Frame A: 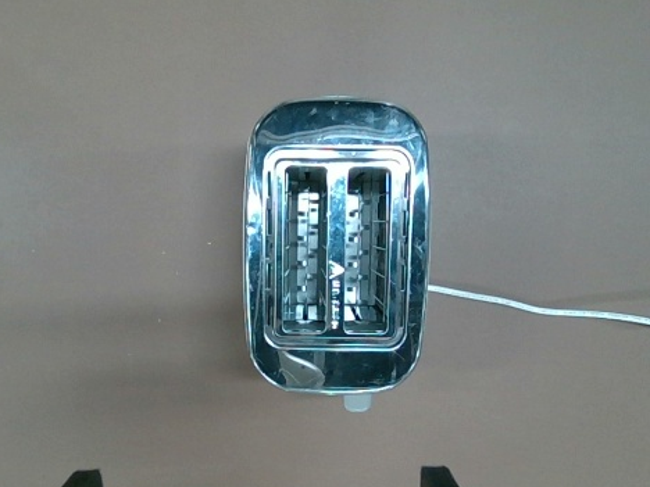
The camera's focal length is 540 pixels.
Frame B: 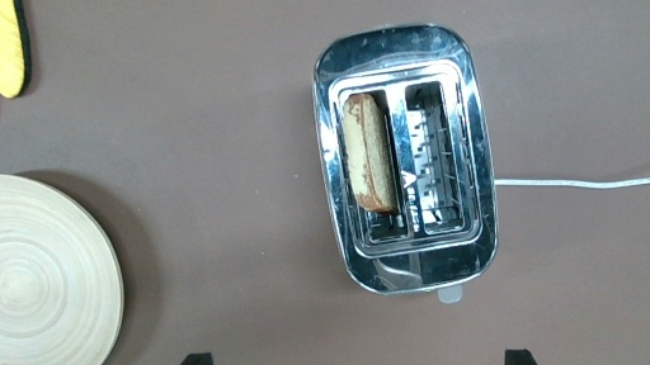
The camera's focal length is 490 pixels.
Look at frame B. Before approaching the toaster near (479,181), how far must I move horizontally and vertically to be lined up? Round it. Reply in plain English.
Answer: Slide 9 cm right and 3 cm up.
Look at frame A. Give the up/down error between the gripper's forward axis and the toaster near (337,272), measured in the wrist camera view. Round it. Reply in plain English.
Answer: Looks like 3 cm up.
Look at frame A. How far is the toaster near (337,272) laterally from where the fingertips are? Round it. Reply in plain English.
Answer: 5 cm right, roughly.
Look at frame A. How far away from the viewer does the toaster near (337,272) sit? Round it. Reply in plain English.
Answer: Maybe 44 cm.
